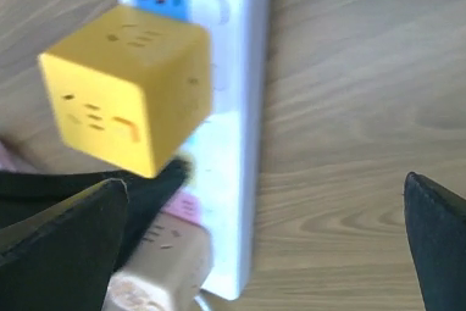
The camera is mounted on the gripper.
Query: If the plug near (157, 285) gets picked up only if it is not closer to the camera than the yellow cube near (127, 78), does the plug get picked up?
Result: yes
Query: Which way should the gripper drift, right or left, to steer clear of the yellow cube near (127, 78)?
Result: right
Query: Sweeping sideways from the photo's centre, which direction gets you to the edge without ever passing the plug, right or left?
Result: right
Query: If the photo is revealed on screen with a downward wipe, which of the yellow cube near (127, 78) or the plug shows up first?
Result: the yellow cube
